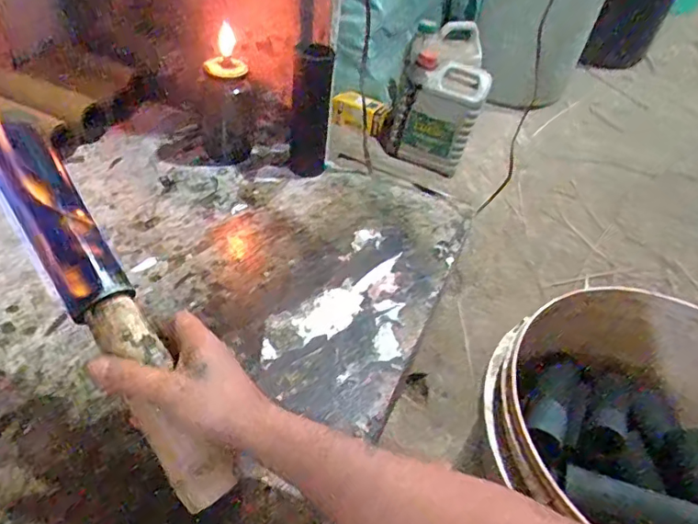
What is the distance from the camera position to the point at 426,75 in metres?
1.102

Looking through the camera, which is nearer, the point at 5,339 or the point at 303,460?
the point at 303,460

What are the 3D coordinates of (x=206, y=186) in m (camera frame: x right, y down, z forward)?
(-0.196, -0.104, 0.733)

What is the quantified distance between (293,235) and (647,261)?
100.7cm

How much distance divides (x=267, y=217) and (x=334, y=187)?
14.3 centimetres

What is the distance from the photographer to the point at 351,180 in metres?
0.792

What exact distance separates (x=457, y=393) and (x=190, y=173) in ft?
2.357

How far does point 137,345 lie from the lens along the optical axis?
40.4 cm

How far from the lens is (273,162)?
32.18 inches

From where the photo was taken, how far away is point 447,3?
4.419ft

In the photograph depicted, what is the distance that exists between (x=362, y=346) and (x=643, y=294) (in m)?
0.408

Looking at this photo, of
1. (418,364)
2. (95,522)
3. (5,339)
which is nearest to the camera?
(95,522)

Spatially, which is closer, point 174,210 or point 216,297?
point 216,297

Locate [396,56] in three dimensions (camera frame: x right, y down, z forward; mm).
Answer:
(117, -509, 1324)

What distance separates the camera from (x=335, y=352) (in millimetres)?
556

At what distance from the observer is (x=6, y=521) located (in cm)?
41.1

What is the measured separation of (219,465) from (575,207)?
1150 millimetres

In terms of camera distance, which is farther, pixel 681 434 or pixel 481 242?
pixel 481 242

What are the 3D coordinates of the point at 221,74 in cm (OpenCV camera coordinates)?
(-16.7, -24.6, 70.0)

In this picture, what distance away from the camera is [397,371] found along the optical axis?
0.547 meters

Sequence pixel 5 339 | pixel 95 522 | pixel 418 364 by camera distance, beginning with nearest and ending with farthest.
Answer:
pixel 95 522
pixel 5 339
pixel 418 364

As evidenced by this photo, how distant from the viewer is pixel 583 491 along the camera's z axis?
0.640 meters

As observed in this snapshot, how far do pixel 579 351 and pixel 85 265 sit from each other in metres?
0.635
